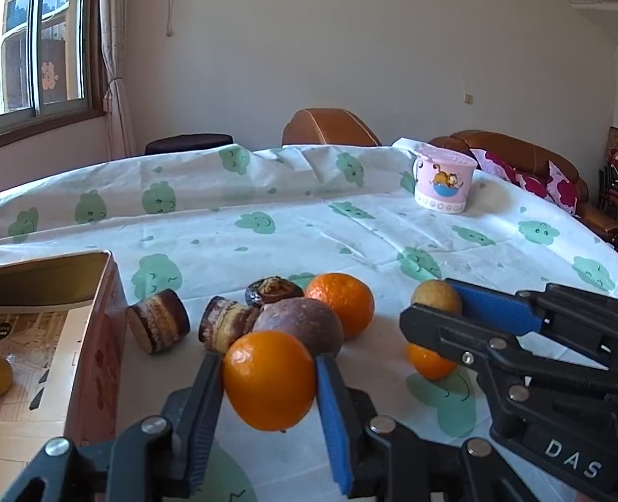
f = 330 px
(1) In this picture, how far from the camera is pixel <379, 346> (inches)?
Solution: 8.0 in
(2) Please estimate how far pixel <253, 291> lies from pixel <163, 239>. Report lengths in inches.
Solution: 5.9 in
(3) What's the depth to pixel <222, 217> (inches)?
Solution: 14.8 in
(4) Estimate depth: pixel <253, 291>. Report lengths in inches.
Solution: 8.6 in
